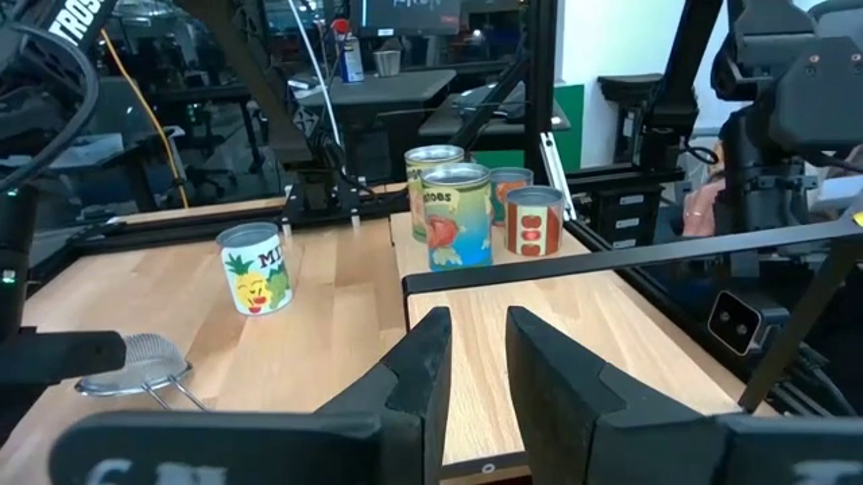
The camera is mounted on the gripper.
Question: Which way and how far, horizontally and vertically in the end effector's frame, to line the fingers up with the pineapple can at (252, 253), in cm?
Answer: Shift 20.1 cm to the left and 10.6 cm down.

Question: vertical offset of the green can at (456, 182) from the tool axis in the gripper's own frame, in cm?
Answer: The up/down offset of the green can at (456, 182) from the tool axis, in the tool frame, is 2.6 cm down.

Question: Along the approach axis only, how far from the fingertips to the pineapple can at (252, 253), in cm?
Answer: Approximately 32.5 cm.

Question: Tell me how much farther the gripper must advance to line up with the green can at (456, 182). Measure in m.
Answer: Roughly 0.301 m ahead of the tips.

